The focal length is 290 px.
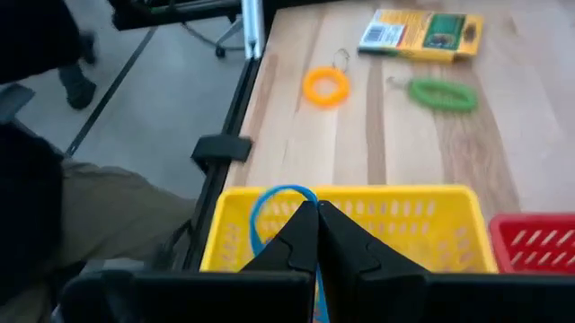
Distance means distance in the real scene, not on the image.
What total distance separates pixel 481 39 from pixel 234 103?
270 mm

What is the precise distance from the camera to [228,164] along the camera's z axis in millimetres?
280

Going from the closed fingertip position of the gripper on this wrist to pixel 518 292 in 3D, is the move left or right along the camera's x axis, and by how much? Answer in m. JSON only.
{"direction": "right", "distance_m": 0.017}

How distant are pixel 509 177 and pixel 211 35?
2.113 m

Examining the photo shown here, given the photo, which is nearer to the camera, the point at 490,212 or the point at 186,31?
the point at 490,212

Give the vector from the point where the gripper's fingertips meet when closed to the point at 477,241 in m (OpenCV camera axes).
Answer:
(0.085, 0.021, 0.037)

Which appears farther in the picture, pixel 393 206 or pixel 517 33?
pixel 517 33

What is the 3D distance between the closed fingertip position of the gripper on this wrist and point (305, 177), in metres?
0.146

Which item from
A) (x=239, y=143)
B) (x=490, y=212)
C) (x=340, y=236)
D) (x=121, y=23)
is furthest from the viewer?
(x=121, y=23)

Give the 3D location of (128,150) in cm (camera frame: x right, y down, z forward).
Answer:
(-84.0, -6.5, 153.8)

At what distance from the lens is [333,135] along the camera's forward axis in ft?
0.897

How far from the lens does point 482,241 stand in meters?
0.144

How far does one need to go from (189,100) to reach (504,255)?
1.709 m

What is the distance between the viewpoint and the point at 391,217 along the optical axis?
0.620ft

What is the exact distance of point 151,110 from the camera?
1687 mm

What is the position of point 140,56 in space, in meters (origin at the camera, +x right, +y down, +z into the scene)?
(-1.042, -0.750, 2.057)

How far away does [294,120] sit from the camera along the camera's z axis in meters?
0.294

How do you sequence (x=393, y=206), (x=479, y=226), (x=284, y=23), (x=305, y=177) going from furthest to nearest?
(x=284, y=23), (x=305, y=177), (x=393, y=206), (x=479, y=226)

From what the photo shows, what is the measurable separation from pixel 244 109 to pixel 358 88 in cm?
12.3

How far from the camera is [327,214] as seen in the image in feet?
0.295

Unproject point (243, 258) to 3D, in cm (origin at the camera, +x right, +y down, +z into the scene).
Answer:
(-3.1, 6.6, 20.1)

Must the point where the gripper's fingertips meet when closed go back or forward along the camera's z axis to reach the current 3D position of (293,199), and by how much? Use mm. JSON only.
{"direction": "forward", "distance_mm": 80}

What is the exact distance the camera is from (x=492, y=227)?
0.147 meters

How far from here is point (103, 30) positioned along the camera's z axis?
243.6cm

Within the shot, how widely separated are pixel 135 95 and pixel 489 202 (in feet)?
6.501

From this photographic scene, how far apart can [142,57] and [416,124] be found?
222.8 centimetres

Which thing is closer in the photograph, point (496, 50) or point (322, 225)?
point (322, 225)
